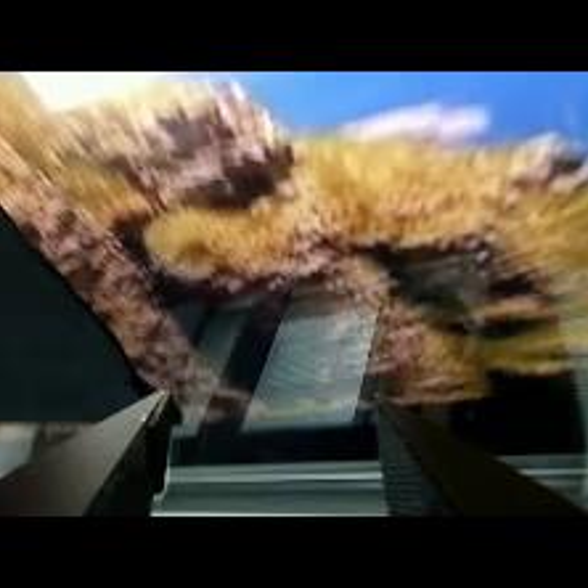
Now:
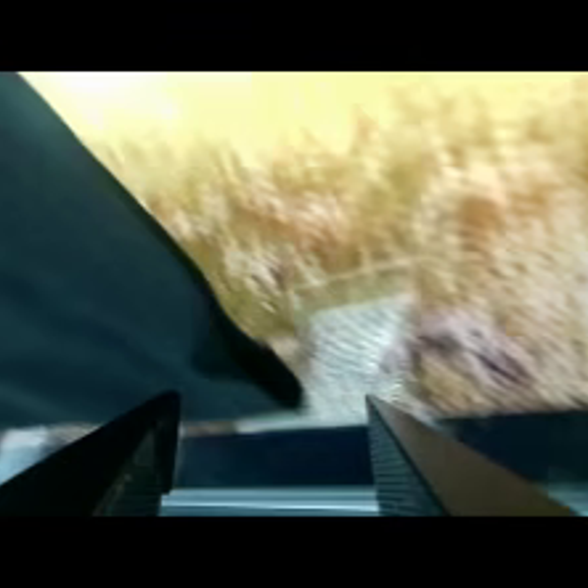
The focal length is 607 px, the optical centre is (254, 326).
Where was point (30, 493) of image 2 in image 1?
on the gripper
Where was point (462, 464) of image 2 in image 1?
on the gripper
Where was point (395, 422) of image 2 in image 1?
on the gripper
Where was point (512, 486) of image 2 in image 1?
on the gripper
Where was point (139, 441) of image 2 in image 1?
on the gripper
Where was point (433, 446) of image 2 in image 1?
on the gripper
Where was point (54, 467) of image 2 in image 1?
on the gripper
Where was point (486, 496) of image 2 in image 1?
on the gripper
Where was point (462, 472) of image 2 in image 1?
on the gripper
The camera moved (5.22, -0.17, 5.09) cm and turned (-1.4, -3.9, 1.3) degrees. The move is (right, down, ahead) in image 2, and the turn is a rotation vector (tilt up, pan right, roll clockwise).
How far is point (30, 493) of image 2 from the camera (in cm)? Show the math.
Same point in image 1: it moves with the camera, so can't triangulate
Depth ≈ 10.5 cm
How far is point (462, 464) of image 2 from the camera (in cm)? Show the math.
Same point in image 1: it moves with the camera, so can't triangulate
Depth ≈ 11.8 cm
